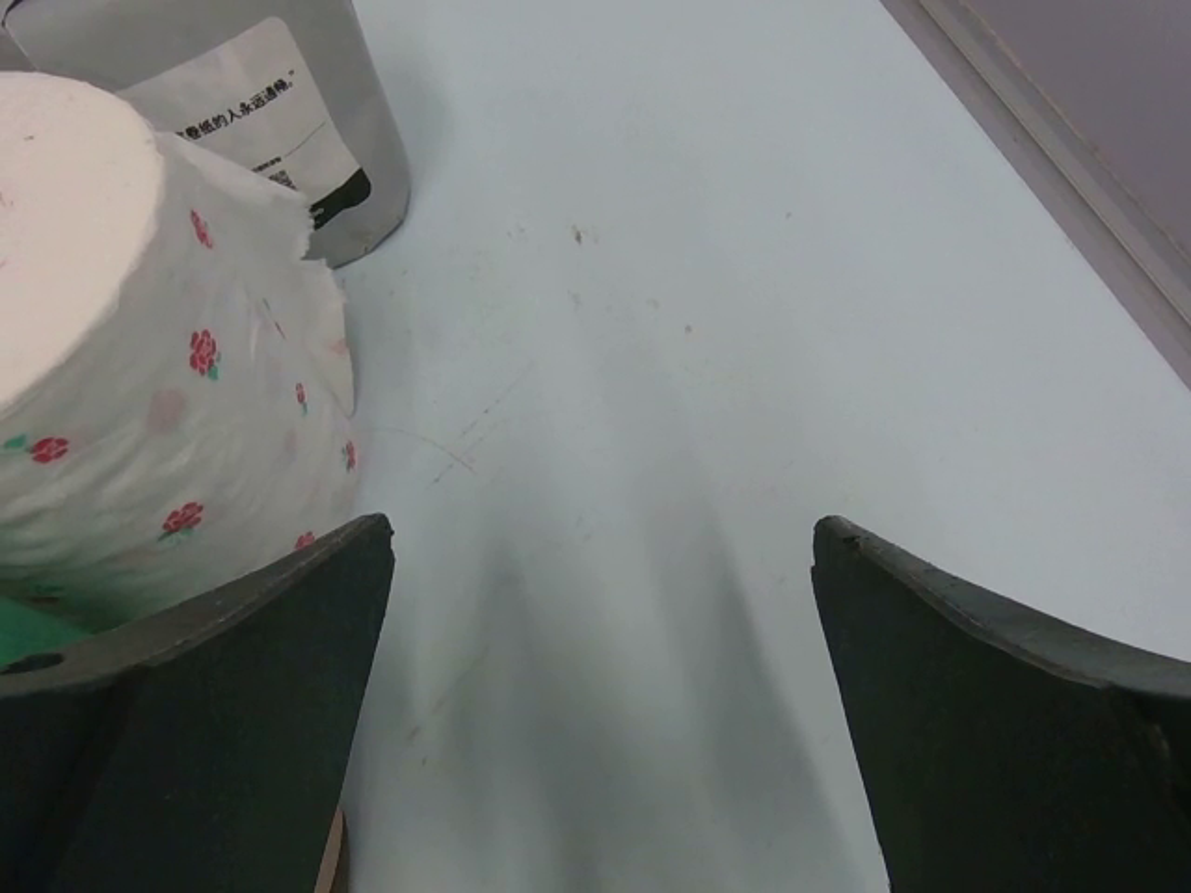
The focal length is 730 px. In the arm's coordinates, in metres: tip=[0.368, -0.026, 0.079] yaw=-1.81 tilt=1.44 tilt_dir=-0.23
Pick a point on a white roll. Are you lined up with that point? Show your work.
White roll: pixel (179, 447)
Going straight down, the gripper lands at: (622, 631)
Offset right in the image ≈ -0.086 m
Offset up in the image ≈ 0.017 m
Image right, in the arm's axes = (cos(yaw), sin(yaw)) = (cos(-1.81), sin(-1.81)) = (-0.237, -0.972)
Image up, in the arm's axes = (-sin(yaw), cos(yaw)) = (0.972, -0.237)
Move = offset right · image right + offset up · image up = -0.086 · (-0.237, -0.972) + 0.017 · (0.972, -0.237) = (0.037, 0.080) m
Goal = tip + move = (0.368, -0.026) + (0.037, 0.080) = (0.405, 0.054) m
Distance to move = √(0.037² + 0.080²) = 0.088 m
Lined up (within 0.02 m)? 0.088 ≥ 0.02, so no
